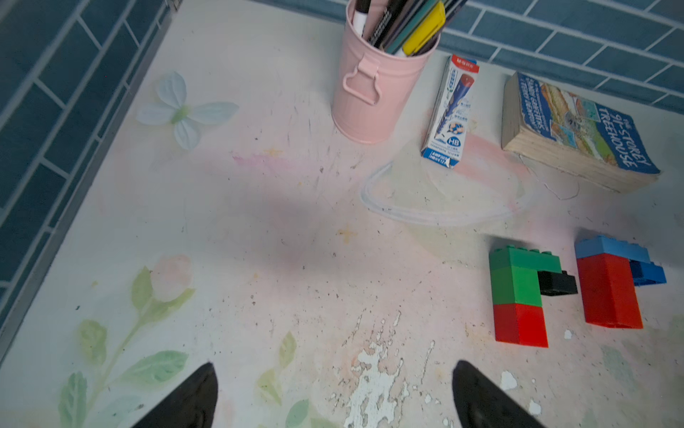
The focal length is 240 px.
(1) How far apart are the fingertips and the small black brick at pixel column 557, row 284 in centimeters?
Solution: 30.9 cm.
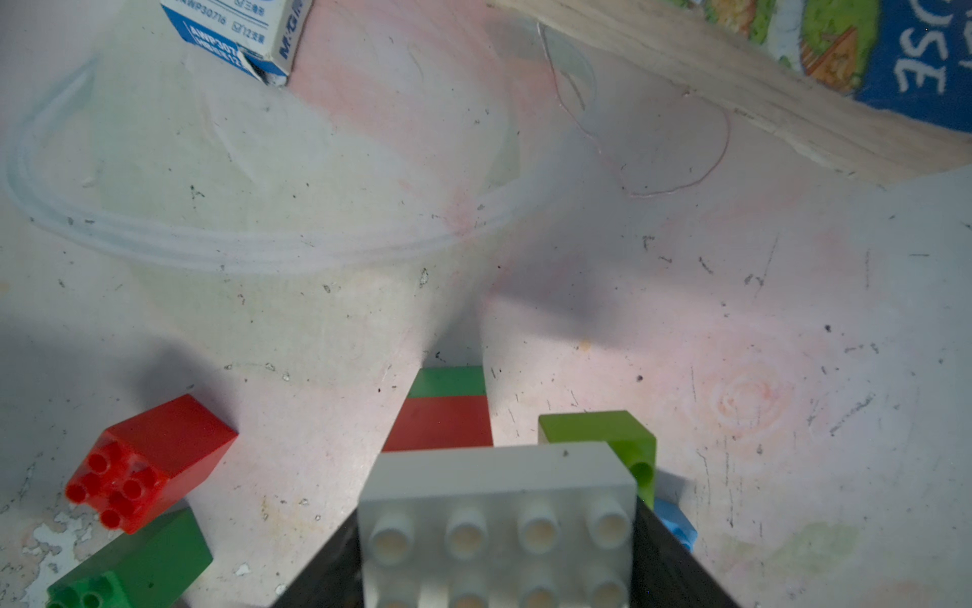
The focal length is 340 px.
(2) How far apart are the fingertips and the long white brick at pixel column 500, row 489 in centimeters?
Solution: 3.0 cm.
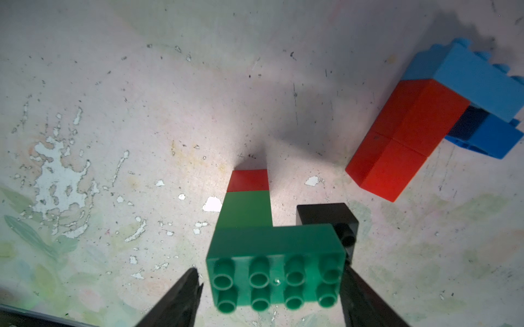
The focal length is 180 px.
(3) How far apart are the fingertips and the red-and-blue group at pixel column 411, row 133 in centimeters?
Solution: 12.9 cm.
